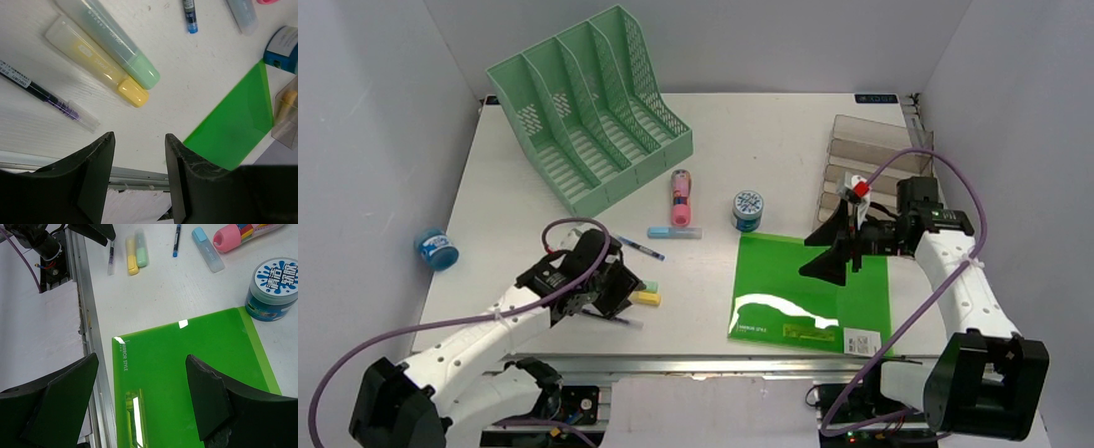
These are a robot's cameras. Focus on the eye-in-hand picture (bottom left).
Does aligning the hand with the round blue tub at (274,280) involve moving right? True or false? true
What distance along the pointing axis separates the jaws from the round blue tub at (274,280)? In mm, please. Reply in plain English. The axial distance from the jaws to the round blue tub at (274,280) is 128 mm.
